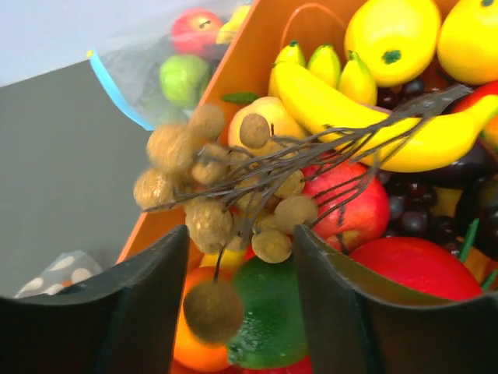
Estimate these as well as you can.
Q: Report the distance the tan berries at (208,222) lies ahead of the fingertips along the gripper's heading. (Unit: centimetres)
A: 0.6 centimetres.
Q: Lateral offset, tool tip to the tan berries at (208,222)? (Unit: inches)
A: Left 0.6 inches.
